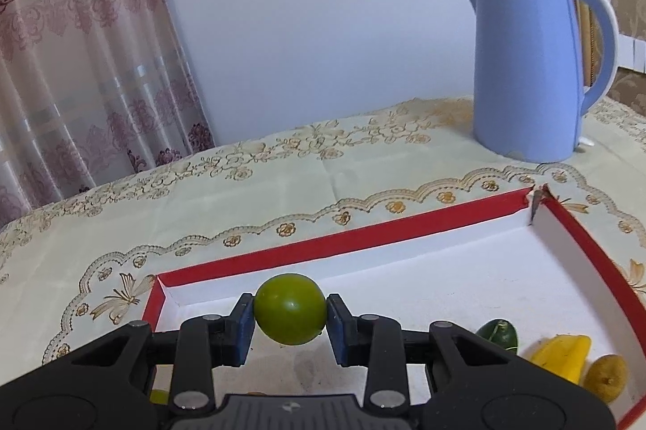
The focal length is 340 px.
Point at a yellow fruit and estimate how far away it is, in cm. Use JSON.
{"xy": [562, 354], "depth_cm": 12.6}
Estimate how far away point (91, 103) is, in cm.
81.4
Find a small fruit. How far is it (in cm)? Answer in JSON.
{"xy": [500, 332], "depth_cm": 13.9}
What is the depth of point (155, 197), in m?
0.438
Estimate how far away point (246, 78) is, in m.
1.110
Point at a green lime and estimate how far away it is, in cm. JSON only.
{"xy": [289, 304], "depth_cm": 13.2}
